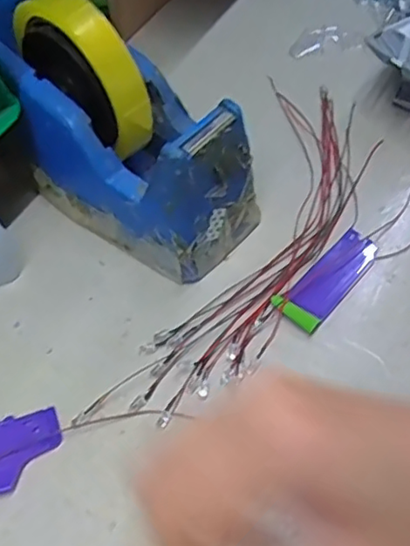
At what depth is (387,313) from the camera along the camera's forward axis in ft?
1.195

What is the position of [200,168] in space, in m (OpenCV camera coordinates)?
(-0.002, -0.054, 0.328)

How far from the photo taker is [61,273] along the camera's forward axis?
0.388 m

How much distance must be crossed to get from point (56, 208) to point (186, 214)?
110mm

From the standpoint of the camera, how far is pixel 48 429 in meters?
0.328

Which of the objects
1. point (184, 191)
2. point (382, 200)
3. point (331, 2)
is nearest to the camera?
point (184, 191)

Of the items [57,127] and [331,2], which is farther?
[331,2]

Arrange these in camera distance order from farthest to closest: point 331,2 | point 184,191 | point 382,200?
point 331,2, point 382,200, point 184,191

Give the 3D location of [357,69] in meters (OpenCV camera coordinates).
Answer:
(0.118, -0.158, 0.484)

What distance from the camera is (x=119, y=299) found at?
37.7cm

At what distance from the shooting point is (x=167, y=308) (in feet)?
1.219

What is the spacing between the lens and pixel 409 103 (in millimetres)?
450

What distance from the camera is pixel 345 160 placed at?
0.428 meters

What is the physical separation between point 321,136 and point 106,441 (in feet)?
0.837

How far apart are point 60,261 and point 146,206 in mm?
78

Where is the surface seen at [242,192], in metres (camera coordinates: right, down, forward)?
(0.022, -0.047, 0.369)

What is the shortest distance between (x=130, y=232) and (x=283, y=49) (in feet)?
0.732

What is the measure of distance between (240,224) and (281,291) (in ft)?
0.164

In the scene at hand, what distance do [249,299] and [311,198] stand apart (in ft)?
0.306

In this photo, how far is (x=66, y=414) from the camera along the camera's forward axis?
1.088 ft

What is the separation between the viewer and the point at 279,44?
0.502 meters

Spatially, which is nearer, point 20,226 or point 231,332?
point 231,332

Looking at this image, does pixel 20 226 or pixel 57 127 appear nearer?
pixel 57 127
